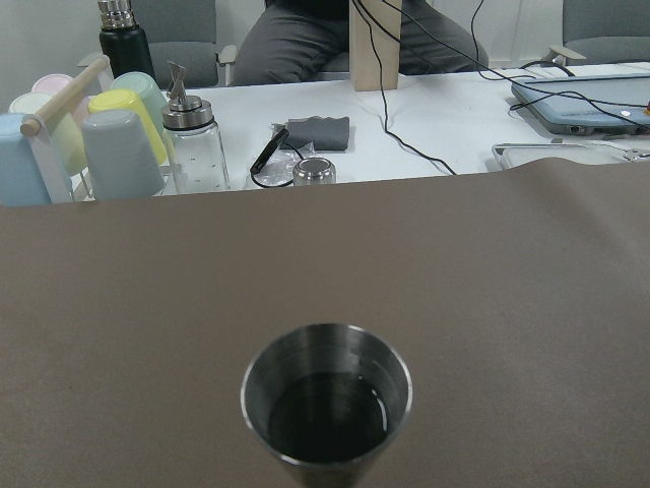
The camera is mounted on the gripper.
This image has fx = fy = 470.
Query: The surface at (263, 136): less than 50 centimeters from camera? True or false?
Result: false
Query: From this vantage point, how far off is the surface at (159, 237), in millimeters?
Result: approx. 403 millimeters
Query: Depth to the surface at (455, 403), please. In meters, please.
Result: approx. 0.260 meters
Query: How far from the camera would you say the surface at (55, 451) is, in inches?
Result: approx. 9.6 inches
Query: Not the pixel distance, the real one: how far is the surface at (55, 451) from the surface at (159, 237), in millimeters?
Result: approx. 196 millimeters
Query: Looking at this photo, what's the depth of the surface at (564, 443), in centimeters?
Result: approx. 23.9 centimeters
